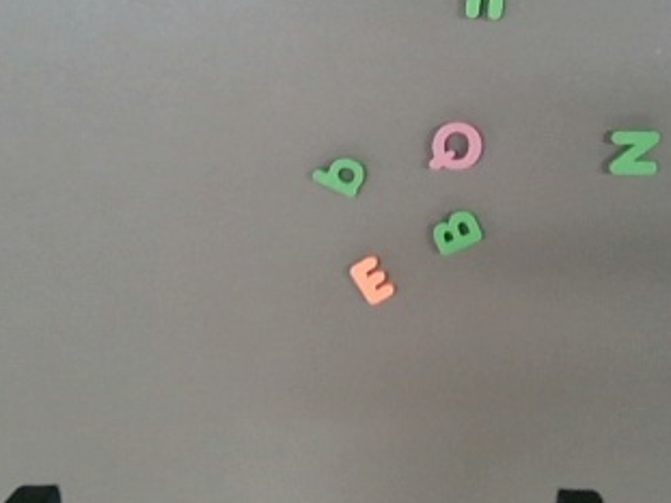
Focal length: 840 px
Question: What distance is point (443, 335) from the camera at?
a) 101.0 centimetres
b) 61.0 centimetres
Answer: b

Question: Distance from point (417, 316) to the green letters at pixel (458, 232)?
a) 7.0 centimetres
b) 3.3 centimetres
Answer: a

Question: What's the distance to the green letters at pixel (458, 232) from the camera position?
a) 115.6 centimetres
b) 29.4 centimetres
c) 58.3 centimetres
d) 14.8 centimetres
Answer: c

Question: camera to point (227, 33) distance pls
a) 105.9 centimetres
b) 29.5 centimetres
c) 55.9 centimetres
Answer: c

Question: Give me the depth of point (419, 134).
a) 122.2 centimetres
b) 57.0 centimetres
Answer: b

